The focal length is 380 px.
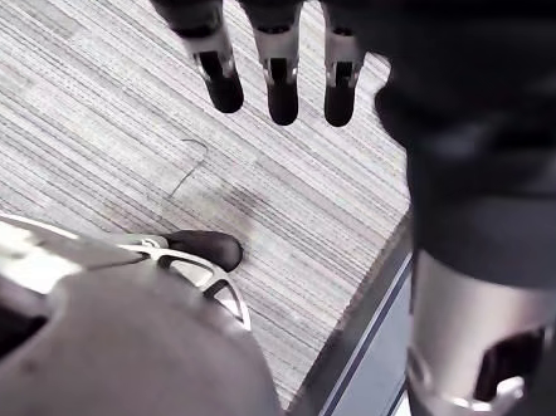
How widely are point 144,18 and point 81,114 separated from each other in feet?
0.575

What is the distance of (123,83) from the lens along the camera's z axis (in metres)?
0.601

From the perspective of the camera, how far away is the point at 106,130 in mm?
595

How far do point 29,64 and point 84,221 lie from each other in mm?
236

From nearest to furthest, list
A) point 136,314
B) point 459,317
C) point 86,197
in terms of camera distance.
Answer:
point 459,317, point 136,314, point 86,197

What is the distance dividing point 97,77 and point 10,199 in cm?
20.9

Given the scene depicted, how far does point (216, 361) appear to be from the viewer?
0.476 feet

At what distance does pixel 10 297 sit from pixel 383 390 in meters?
0.448

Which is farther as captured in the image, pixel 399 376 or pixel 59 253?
pixel 399 376

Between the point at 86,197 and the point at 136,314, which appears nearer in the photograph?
the point at 136,314

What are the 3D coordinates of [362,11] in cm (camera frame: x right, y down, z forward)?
(1.3, -3.0, 5.8)

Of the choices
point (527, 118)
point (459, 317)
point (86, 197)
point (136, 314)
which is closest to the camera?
point (527, 118)

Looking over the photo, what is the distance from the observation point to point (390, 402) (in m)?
0.473

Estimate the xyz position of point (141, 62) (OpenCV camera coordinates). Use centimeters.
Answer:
(-20.3, -22.0, 60.6)

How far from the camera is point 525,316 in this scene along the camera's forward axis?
0.069 m

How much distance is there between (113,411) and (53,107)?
599mm

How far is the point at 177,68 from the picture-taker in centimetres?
61.2

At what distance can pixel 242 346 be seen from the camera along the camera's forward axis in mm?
201

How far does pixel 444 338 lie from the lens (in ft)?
0.258

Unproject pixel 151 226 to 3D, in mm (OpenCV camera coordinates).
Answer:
(-185, 28, 591)

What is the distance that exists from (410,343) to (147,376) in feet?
0.237

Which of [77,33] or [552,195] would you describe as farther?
[77,33]

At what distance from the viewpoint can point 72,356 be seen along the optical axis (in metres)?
0.102
